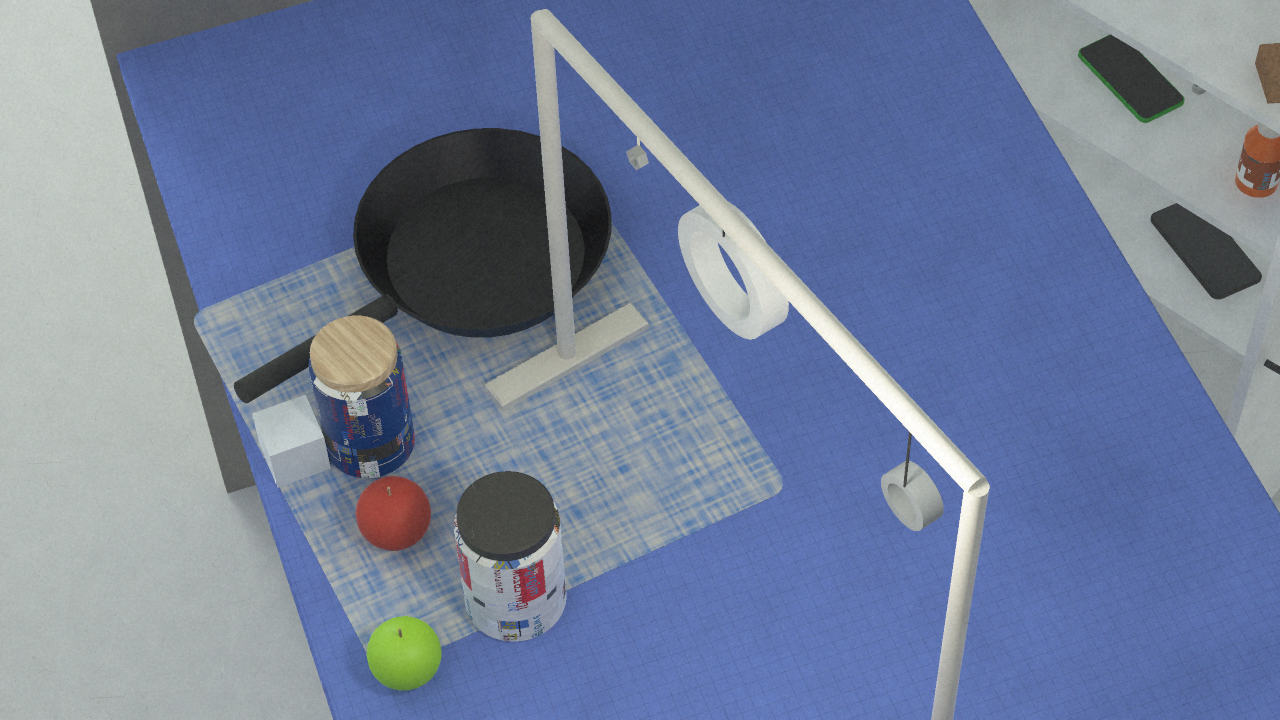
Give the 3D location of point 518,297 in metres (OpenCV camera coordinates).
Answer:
(-0.113, -0.058, 2.393)

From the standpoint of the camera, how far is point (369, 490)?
2.21 metres

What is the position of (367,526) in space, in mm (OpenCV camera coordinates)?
(-232, 142, 2202)

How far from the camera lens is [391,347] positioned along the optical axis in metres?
2.19

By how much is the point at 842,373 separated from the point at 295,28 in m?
0.69

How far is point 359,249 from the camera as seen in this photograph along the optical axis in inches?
93.73

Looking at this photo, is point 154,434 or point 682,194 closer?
point 682,194

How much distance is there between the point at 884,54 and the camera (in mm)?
2568

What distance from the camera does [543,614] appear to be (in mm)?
2156

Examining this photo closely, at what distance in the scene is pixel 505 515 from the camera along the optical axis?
2088 millimetres

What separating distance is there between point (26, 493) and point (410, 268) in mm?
1029

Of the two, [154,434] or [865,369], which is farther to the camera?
[154,434]

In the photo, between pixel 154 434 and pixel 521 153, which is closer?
pixel 521 153

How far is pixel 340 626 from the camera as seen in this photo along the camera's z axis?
2195 millimetres

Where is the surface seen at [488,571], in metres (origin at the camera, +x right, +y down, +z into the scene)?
(-0.123, 0.171, 2.088)

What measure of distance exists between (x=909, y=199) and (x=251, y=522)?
1.11m

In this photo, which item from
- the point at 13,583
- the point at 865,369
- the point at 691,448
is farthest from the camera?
the point at 13,583

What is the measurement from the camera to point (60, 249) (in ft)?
11.40

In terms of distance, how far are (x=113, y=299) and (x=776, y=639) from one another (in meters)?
1.52

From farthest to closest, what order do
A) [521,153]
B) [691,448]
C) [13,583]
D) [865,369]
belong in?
[13,583]
[521,153]
[691,448]
[865,369]

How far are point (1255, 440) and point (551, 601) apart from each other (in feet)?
3.60

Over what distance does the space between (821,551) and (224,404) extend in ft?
3.58

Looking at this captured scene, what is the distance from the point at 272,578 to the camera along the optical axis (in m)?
3.16
